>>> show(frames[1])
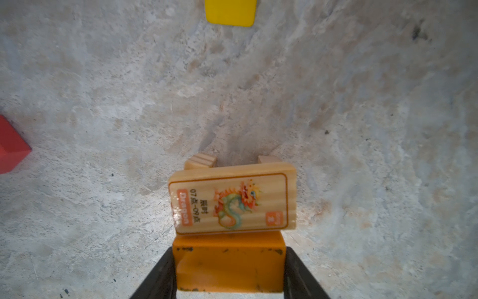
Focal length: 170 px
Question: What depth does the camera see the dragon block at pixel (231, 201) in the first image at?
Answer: roughly 7.9 centimetres

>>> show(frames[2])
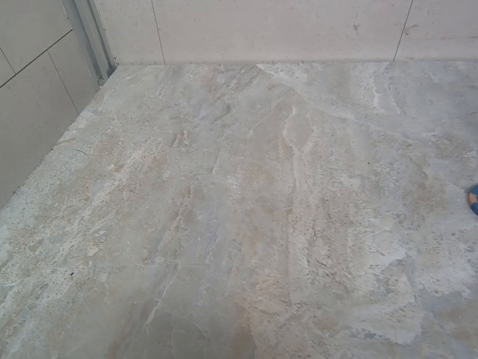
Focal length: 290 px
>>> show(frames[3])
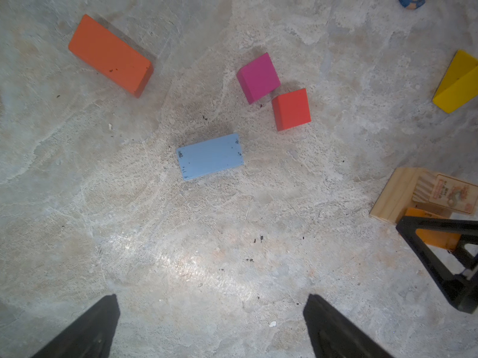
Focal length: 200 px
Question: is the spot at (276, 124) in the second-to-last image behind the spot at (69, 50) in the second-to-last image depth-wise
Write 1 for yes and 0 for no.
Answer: 0

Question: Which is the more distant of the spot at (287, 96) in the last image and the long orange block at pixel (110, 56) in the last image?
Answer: the spot at (287, 96) in the last image

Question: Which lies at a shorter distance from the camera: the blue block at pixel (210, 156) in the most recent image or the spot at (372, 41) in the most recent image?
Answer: the blue block at pixel (210, 156) in the most recent image

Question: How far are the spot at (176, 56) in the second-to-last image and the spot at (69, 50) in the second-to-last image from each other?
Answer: roughly 14.5 centimetres

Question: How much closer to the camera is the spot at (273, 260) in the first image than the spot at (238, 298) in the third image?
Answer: 14.6 centimetres

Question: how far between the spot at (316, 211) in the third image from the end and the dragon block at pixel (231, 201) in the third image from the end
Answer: roughly 8.0 centimetres

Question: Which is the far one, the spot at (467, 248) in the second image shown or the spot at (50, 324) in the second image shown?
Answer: the spot at (467, 248) in the second image shown

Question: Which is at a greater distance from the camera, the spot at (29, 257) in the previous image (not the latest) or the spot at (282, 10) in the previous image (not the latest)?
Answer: the spot at (282, 10) in the previous image (not the latest)

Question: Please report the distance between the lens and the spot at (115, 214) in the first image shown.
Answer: roughly 13.5 centimetres

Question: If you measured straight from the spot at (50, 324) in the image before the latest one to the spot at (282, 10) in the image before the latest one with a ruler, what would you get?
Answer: roughly 39.3 centimetres

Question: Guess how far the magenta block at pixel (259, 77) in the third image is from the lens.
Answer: roughly 19.3 centimetres

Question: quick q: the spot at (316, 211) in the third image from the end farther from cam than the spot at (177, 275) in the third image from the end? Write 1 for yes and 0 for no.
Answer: 1

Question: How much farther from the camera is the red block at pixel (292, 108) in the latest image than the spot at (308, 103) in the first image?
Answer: 9.5 centimetres

